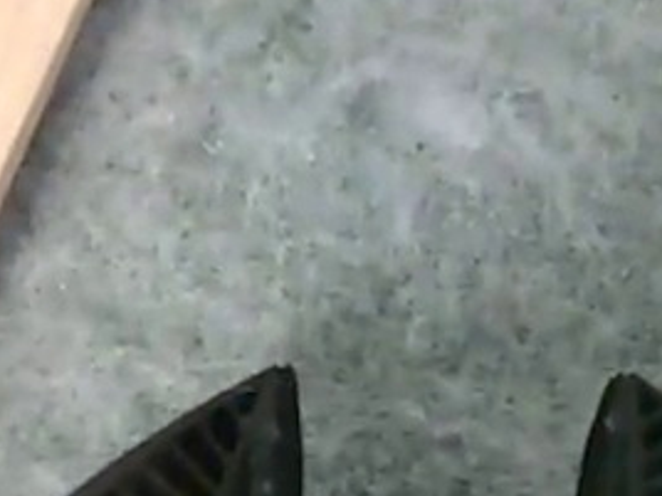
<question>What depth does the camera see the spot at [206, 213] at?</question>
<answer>Maybe 5.2 inches.</answer>
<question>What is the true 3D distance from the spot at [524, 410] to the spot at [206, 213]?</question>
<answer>About 1.8 inches, straight-line.</answer>
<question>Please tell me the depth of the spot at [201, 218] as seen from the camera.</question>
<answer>Somewhere near 5.2 inches.</answer>
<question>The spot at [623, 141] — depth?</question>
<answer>Roughly 5.4 inches.</answer>
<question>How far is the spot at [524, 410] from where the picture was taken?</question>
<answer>The depth is 5.4 inches.</answer>
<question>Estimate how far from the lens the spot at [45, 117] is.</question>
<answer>Somewhere near 5.1 inches.</answer>
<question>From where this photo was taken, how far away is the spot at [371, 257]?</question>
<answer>5.3 inches, roughly.</answer>
